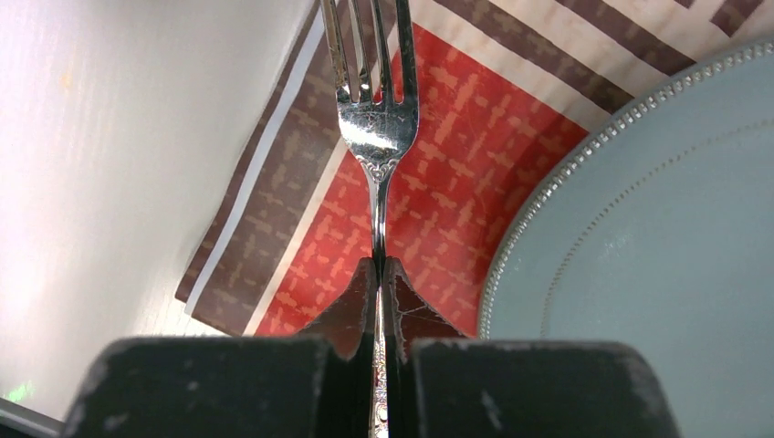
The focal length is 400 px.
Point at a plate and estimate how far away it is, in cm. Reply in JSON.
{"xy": [632, 264], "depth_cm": 15.8}
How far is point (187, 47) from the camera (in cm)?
14.5
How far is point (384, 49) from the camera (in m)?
0.122
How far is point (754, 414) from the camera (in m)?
0.181
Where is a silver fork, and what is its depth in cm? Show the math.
Pixel: (377, 123)
Edges: (345, 142), (416, 131)
Span in pixels = √((416 - 345)² + (142 - 131)²) = 72 px
True span ≈ 2.4 cm
Distance from the camera = focal length · true span / span in pixels = 400 · 2.4 / 72 = 13.3 cm
